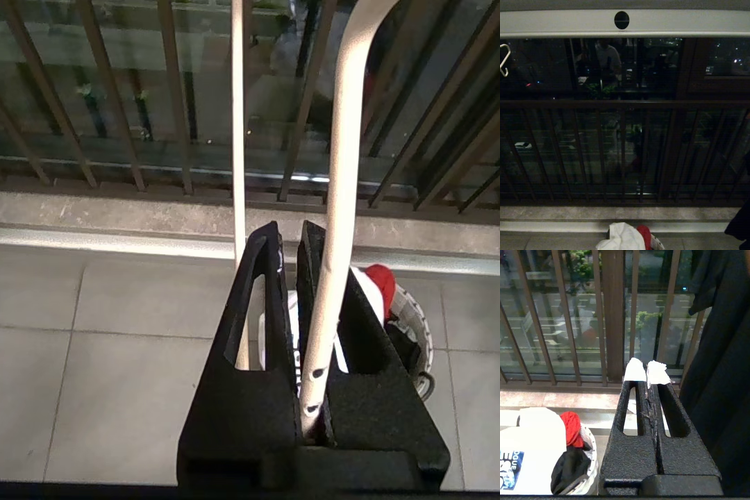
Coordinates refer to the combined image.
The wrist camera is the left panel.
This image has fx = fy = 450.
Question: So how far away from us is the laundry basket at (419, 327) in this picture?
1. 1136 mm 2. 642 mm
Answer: 1

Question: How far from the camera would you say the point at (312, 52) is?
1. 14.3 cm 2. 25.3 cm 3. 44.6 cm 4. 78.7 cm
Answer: 4

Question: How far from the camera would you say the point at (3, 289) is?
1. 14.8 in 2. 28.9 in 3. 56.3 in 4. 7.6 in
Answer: 3

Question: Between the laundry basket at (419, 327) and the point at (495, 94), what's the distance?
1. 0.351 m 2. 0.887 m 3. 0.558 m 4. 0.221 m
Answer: 3

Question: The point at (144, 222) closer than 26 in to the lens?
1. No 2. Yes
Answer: 1

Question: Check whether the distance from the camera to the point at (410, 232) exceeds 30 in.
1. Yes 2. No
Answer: 1

